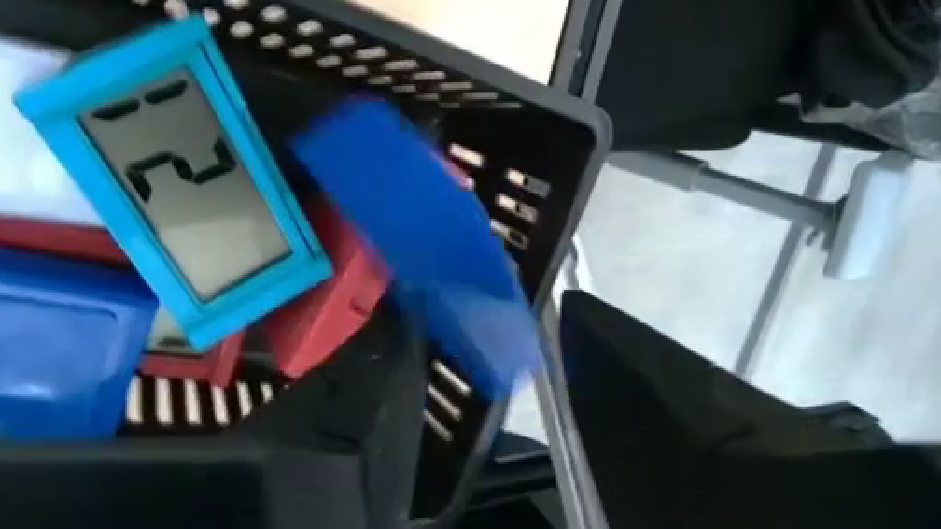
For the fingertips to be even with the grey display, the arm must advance 10 millimetres.
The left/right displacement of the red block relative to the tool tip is 33 millimetres left.
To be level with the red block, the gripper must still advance 20 millimetres.
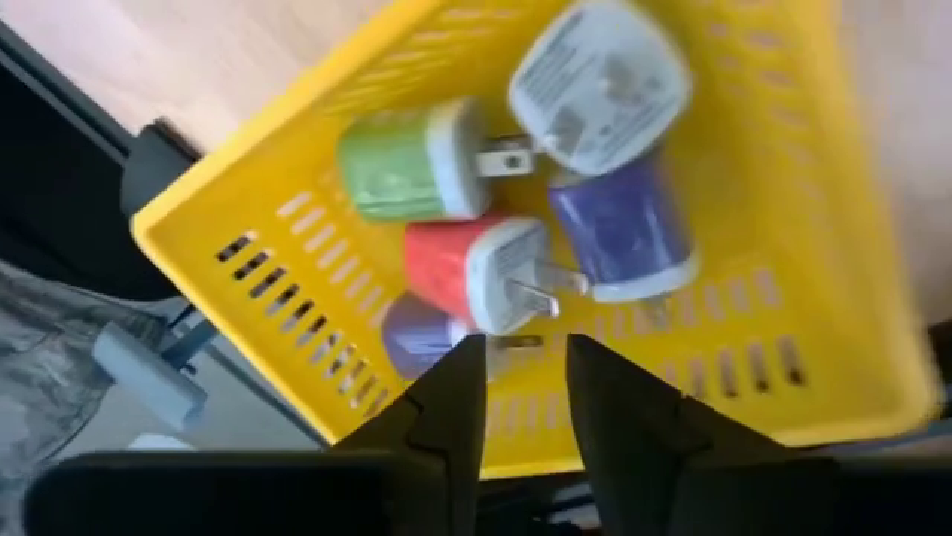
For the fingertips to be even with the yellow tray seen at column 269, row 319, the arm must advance 39 millimetres.
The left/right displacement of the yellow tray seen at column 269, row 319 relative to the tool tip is 75 millimetres left.
